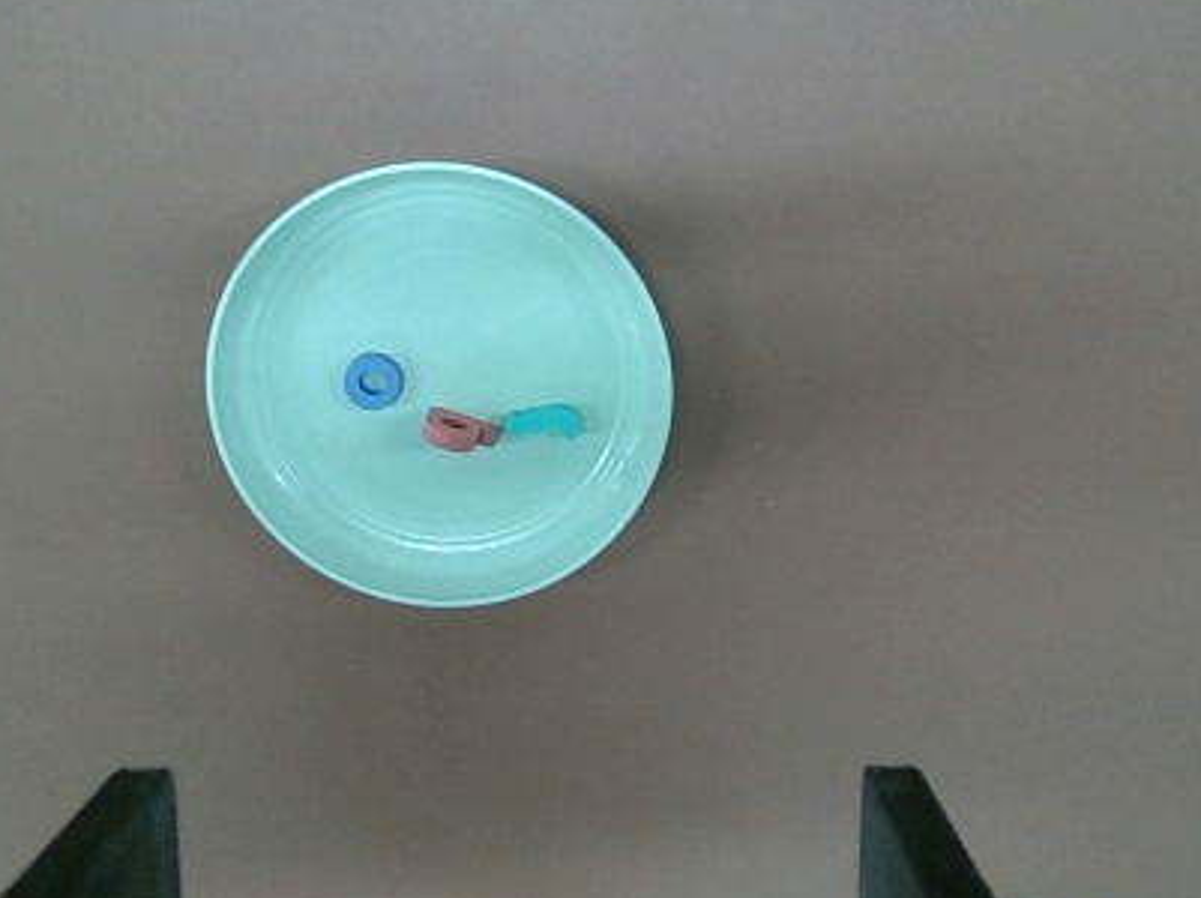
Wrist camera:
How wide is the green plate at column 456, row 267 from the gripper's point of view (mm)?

My estimate is 198 millimeters.

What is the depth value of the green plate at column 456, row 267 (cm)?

I'd say 50 centimeters.

